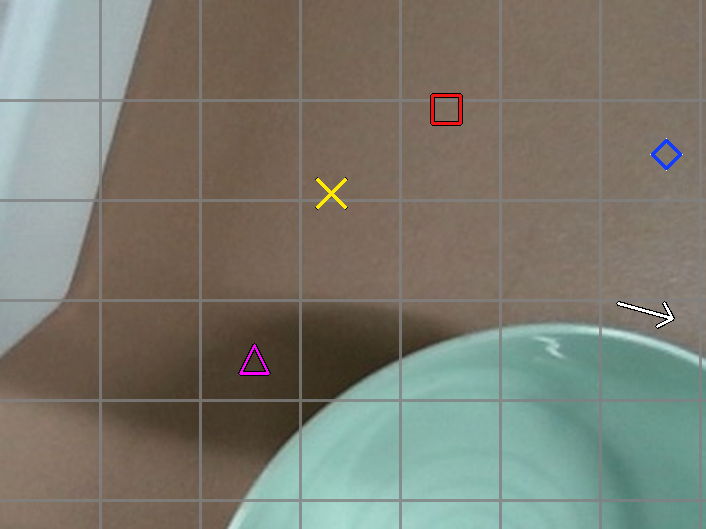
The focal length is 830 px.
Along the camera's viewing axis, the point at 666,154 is nineteen centimetres out.
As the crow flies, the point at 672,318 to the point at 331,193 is eight centimetres.
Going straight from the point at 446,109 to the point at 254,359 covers seven centimetres.
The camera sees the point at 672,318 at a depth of nineteen centimetres.
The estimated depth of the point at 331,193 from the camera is eighteen centimetres.
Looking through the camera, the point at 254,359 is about eighteen centimetres away.
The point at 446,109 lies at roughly eighteen centimetres from the camera.
